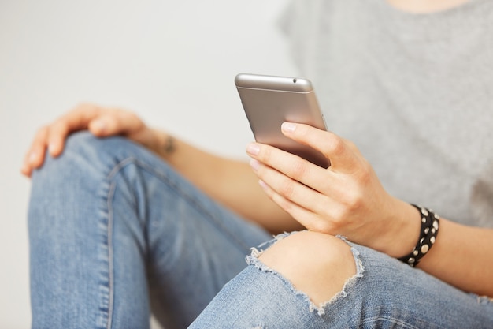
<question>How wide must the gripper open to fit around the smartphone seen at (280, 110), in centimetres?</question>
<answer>6.6 cm</answer>
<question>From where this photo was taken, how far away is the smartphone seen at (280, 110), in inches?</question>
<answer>26.2 in</answer>
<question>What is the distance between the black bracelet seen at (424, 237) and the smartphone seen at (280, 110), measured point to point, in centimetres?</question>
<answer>17.4 cm</answer>
